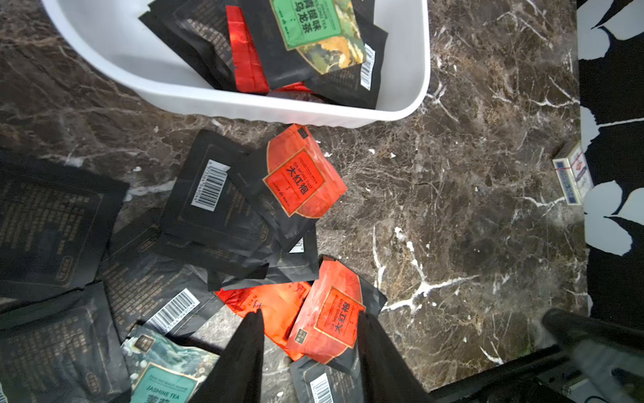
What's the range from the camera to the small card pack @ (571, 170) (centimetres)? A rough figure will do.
38 centimeters.

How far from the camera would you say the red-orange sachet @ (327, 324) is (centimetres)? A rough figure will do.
20 centimeters.

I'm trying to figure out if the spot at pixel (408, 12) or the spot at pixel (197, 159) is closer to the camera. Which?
The spot at pixel (197, 159).

